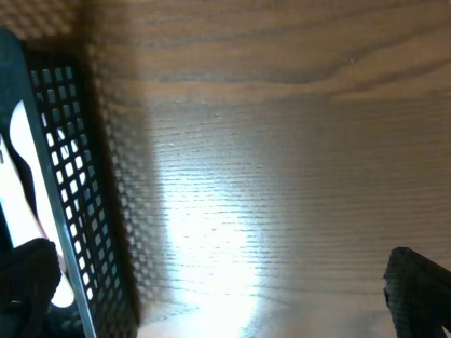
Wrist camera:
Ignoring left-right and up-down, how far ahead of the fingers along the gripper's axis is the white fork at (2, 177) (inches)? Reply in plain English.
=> The fingertips would draw even with the white fork at (2, 177) after a forward move of 6.6 in.
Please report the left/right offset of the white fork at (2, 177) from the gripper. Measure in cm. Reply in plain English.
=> The side offset from the fingertips to the white fork at (2, 177) works out to 17.4 cm to the left.
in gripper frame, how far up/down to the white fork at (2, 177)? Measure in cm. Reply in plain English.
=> The up/down offset of the white fork at (2, 177) from the tool axis, in the gripper's frame, is 7.0 cm down.
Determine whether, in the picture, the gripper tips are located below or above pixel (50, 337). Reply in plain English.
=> In the picture, the gripper tips are above pixel (50, 337).
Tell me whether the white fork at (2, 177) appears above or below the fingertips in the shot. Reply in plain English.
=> The white fork at (2, 177) appears above the fingertips in the shot.
